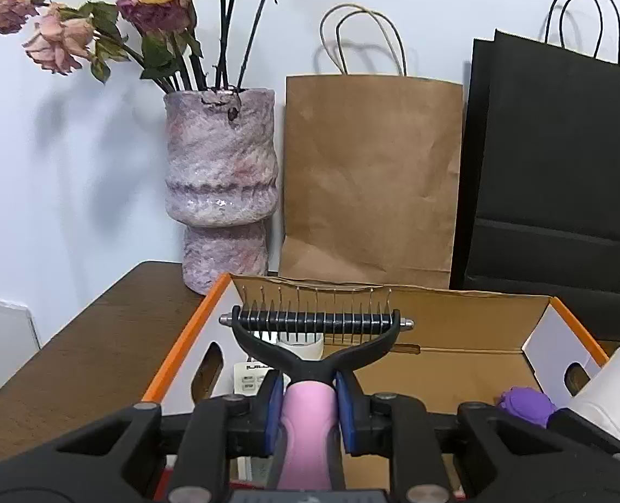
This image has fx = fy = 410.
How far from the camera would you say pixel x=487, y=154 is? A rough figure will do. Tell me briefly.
Estimated at 15in.
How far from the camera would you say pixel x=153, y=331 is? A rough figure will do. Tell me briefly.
Estimated at 16in.
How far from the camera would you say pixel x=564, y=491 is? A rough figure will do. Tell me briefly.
Estimated at 2in.
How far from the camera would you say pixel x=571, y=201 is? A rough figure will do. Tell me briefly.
Estimated at 15in.
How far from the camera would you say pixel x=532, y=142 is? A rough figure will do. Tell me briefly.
Estimated at 14in.
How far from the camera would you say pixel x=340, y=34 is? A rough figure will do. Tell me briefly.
Estimated at 18in.
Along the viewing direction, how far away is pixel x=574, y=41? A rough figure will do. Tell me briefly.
Its depth is about 16in.
